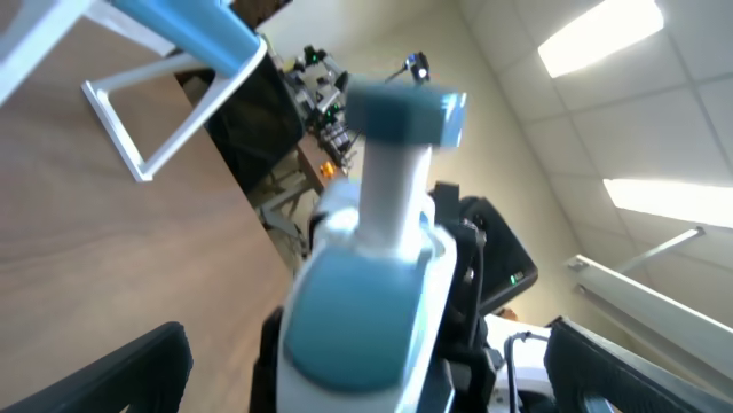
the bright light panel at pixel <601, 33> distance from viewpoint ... 280.8 cm.
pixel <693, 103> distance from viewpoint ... 253.9 cm.
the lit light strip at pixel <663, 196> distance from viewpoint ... 312.2 cm.
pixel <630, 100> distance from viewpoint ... 296.1 cm.
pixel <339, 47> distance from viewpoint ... 421.9 cm.
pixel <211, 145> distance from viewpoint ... 93.5 cm.
